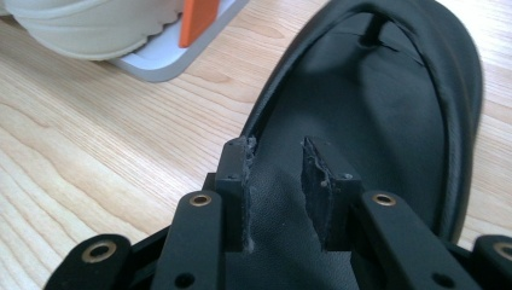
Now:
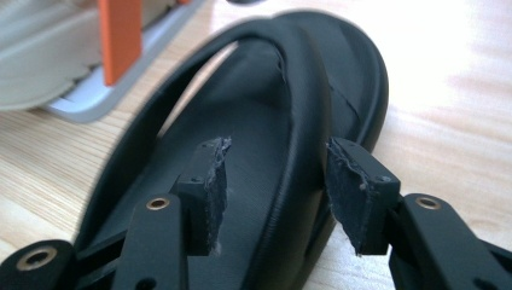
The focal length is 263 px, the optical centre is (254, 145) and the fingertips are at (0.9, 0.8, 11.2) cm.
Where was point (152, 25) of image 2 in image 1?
out of view
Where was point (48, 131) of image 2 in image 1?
[116, 85]
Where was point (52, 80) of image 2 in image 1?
[130, 34]
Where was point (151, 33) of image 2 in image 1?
out of view
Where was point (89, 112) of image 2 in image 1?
[162, 73]
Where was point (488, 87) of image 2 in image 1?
out of view
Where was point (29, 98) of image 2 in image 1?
[107, 50]
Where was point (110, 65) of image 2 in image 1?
[189, 27]
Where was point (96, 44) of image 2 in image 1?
[173, 2]
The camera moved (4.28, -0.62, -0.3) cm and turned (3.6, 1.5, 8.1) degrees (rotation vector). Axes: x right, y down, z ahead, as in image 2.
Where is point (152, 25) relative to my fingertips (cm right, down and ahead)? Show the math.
Same point in image 1: out of view, so can't triangulate
Depth ≈ 22.9 cm
Right of the camera = (x − centre x) × depth / focal length = (152 − 254) × 22.9 / 263 = -8.9 cm
Down from the camera = (y − centre y) × depth / focal length = (25 − 145) × 22.9 / 263 = -10.4 cm
From the fingertips = (right, down, depth) − fingertips = (-8.9, -10.4, 22.9) − (0.9, 0.8, 11.2) = (-9.8, -11.2, 11.7) cm
Would closing now pinch that exact spot? no
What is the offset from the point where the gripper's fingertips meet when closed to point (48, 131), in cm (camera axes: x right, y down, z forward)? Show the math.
Same point in image 1: (116, 85)
Lens distortion: small
Without the rotation = (116, 85) rotated by (-3.6, -1.5, -8.1) degrees = (103, 122)
Disparity in x = 103 − 48 = 55 px
Pixels from centre = 103 − 254 = -151 px
Depth = (focal length × move right − pixels from centre × move ahead) / disparity = (263 × 4.28 − (-151) × (-0.3)) / 55 = (1125.64 − 45.3) / 55 = 1080.34 / 55 = 19.6 cm
Right of the camera ≈ -15.5 cm
Down from the camera ≈ -1.1 cm
From the fingertips = (right, down, depth) − fingertips = (-15.5, -1.1, 19.6) − (0.9, 0.8, 11.2) = (-16.4, -1.9, 8.4) cm
Would closing now pinch that exact spot? no
